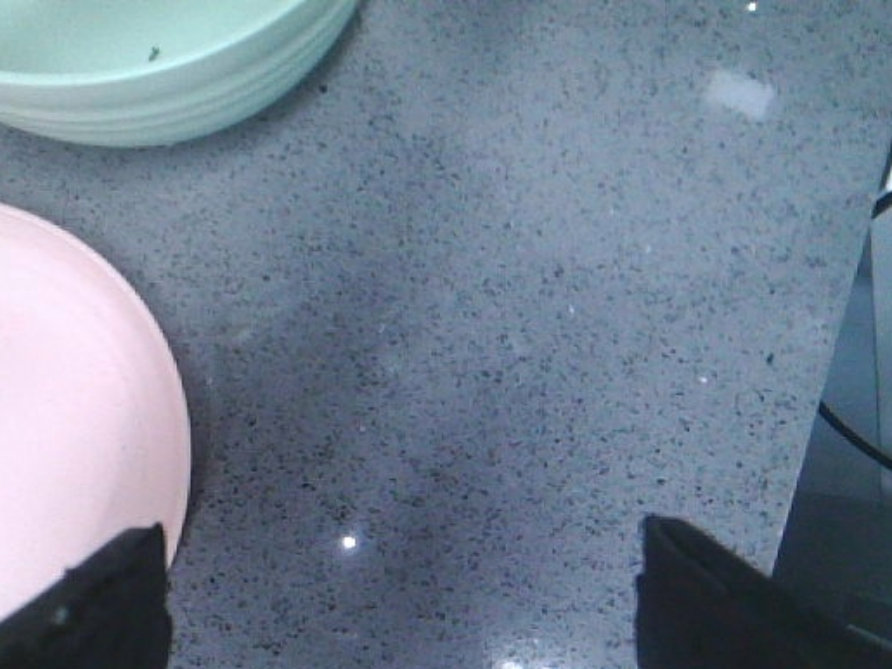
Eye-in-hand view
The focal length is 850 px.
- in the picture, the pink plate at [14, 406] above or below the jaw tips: Above.
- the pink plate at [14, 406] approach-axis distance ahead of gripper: 7.1 in.
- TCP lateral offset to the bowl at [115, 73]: 2.9 in left.
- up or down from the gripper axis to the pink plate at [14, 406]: Down.
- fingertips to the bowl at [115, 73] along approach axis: 5.8 in.
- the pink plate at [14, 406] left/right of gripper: Left.
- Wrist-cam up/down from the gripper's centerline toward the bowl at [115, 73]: Up.
